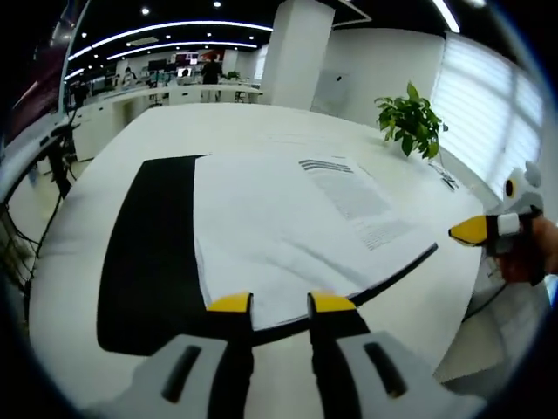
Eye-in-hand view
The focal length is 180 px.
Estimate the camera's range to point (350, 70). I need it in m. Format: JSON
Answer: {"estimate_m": 2.411}
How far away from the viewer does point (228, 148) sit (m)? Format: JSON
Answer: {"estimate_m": 0.355}
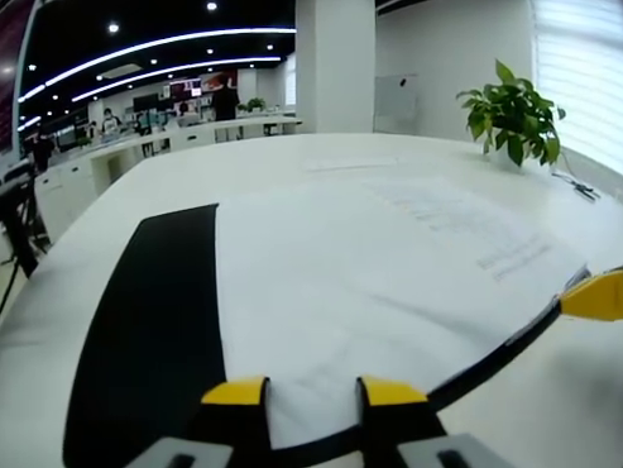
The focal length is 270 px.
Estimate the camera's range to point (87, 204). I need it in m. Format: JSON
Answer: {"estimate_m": 1.687}
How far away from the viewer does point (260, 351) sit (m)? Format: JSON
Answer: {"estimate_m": 0.133}
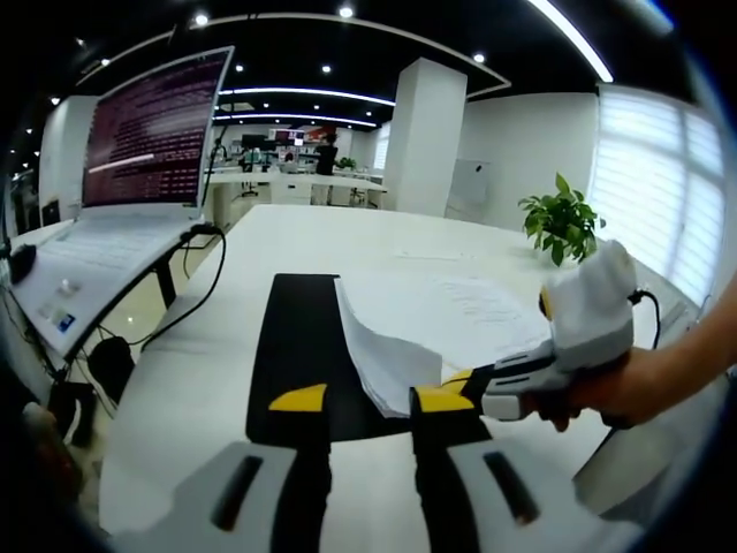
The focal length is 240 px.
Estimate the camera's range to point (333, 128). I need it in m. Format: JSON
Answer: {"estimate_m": 5.721}
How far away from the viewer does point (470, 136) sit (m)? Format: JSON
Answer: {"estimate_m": 3.266}
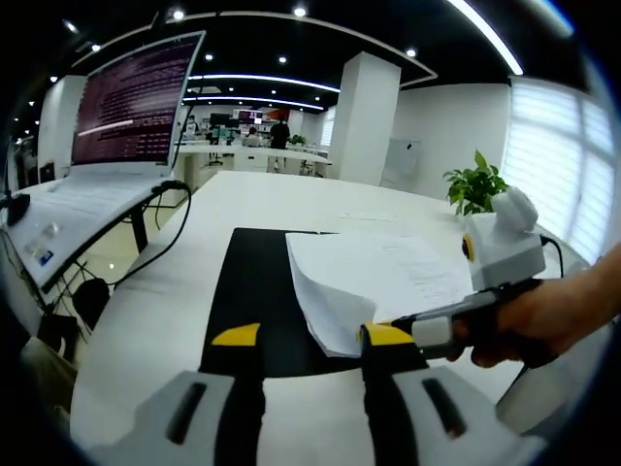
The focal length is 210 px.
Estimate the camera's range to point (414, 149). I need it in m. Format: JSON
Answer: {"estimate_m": 2.878}
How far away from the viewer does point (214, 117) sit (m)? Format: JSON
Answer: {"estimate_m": 4.377}
